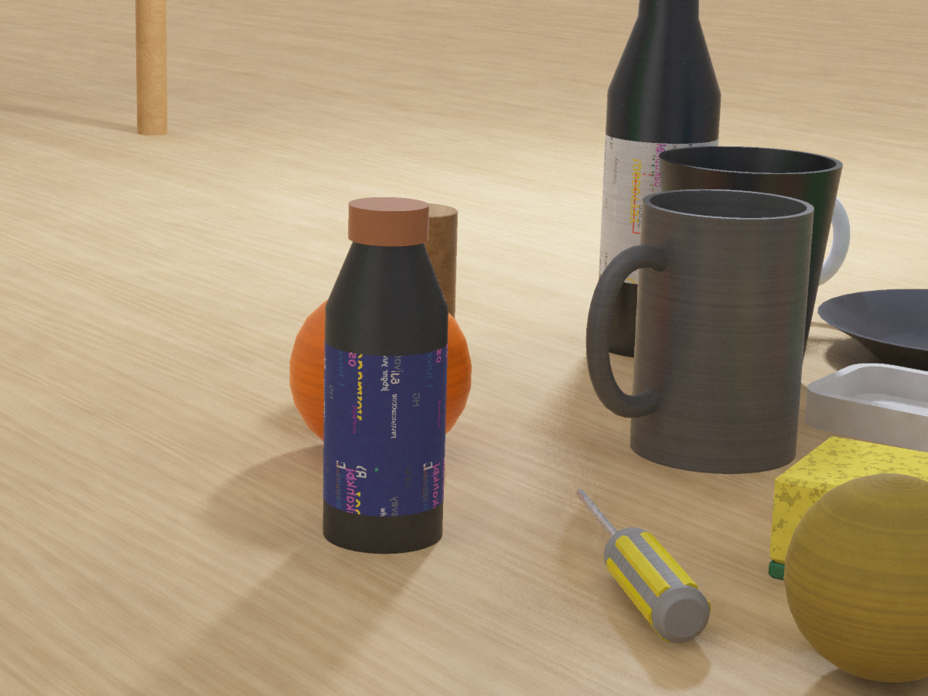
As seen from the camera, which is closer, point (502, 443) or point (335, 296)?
point (335, 296)

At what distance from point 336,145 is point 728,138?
389mm

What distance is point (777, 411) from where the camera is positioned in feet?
2.70

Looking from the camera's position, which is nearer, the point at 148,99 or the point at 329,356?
the point at 329,356

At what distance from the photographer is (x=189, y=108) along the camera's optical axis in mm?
1950

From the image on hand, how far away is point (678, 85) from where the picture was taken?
97.6 centimetres

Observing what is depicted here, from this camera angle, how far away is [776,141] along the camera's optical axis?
183.7cm

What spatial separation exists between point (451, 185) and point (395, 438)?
2.776ft

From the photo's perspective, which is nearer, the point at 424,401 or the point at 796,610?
the point at 796,610

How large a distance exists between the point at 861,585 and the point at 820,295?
60.6cm

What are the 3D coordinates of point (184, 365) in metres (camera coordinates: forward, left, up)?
(0.971, 0.143, -0.009)

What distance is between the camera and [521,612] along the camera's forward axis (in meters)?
0.66

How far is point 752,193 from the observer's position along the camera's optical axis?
860 millimetres

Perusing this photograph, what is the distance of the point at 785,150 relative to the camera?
38.65 inches

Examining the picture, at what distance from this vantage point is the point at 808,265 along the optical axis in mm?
823

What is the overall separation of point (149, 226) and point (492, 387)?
0.46 meters

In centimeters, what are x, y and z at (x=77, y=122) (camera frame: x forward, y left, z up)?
(182.7, 37.1, 21.6)
